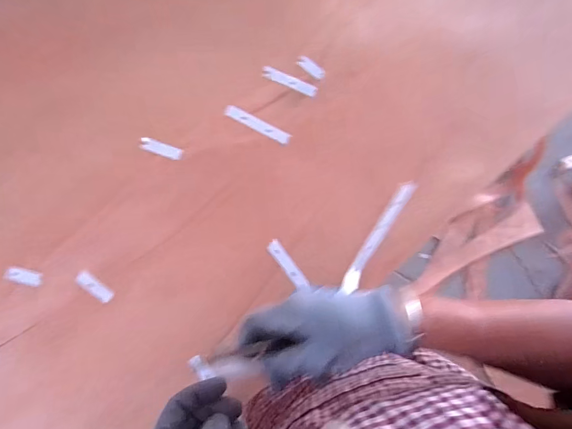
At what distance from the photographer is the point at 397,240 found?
41.4 cm

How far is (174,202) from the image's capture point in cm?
39.3

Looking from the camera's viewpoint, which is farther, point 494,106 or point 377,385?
point 494,106

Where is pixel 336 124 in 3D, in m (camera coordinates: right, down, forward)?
(0.064, -0.113, 0.416)

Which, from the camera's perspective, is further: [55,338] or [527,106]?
[527,106]

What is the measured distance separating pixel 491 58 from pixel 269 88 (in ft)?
0.954

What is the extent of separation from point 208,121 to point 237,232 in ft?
0.456

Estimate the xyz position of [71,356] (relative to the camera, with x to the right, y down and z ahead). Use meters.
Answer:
(-0.239, 0.157, 0.370)

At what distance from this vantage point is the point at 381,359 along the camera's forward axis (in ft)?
1.575

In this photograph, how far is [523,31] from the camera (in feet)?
1.422

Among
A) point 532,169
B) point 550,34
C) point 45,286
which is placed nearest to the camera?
point 45,286

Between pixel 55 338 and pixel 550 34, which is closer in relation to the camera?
pixel 55 338

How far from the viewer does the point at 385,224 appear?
40.1 centimetres

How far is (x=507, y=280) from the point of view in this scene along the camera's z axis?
1.279 metres

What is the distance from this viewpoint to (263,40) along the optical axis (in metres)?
0.412

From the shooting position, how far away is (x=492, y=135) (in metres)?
0.438

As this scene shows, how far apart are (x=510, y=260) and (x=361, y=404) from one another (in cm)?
131.8

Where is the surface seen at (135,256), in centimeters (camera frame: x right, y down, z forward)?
(-17.3, 4.8, 38.1)

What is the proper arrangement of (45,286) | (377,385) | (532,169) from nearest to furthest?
(377,385)
(45,286)
(532,169)

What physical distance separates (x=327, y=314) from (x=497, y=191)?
4.226ft

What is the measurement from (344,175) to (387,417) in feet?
0.875

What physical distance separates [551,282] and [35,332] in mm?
1621

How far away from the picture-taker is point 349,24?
0.426 meters
